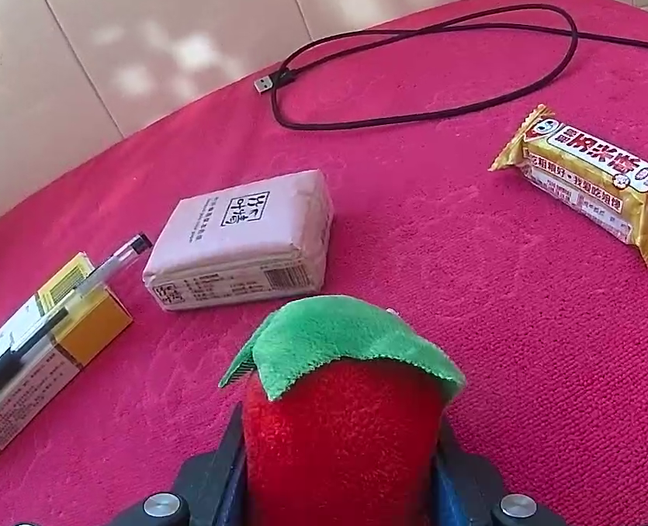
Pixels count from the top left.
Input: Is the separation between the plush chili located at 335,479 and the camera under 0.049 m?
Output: No
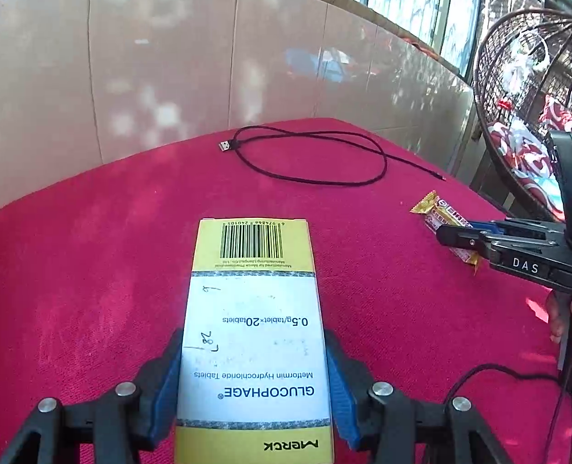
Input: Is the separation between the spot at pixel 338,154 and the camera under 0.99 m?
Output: Yes
